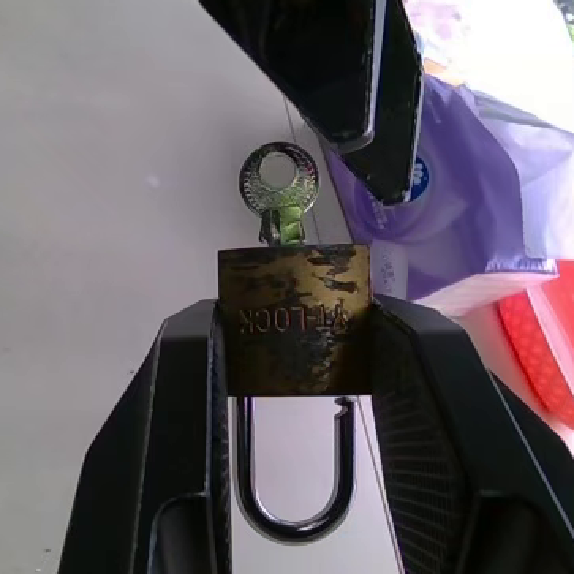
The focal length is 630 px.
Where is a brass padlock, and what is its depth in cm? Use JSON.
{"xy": [293, 304], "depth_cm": 9.6}
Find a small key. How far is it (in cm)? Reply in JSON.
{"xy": [279, 206], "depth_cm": 10.1}
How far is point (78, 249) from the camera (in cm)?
22.3
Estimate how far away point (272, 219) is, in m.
0.102
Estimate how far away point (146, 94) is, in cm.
27.9
